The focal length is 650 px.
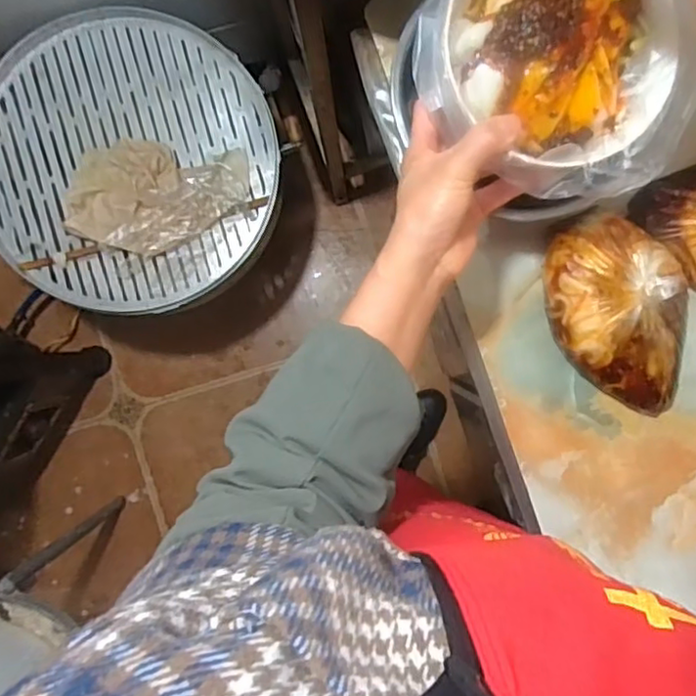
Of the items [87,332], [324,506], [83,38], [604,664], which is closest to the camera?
[604,664]

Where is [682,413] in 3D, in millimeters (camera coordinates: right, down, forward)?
(309, 59, 579)

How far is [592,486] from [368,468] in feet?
0.913

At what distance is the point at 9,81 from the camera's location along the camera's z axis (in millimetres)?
998

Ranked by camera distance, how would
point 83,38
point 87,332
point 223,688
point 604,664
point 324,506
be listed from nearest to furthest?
1. point 223,688
2. point 604,664
3. point 324,506
4. point 83,38
5. point 87,332

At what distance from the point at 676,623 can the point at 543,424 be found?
313mm

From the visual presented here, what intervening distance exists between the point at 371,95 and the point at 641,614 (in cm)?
49.9

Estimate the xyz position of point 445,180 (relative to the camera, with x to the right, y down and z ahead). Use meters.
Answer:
(0.064, -0.108, 0.410)

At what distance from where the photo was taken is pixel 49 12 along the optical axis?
3.257ft

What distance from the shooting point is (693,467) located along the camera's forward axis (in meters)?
0.579

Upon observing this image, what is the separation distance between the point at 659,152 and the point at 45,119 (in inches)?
36.02

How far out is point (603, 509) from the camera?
581 millimetres

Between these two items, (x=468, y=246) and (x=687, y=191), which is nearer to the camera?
(x=468, y=246)

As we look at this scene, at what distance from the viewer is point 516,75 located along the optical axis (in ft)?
1.353

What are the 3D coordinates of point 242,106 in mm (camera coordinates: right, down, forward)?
(-159, -374, 996)

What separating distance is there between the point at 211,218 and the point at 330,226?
46.5cm

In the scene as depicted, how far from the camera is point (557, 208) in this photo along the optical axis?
0.486m

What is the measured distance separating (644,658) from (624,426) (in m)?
0.358

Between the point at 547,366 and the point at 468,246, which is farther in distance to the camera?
the point at 547,366

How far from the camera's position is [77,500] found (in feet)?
4.689

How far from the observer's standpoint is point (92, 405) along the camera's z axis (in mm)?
1432

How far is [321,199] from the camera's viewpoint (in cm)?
140.4

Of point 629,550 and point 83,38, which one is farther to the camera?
point 83,38
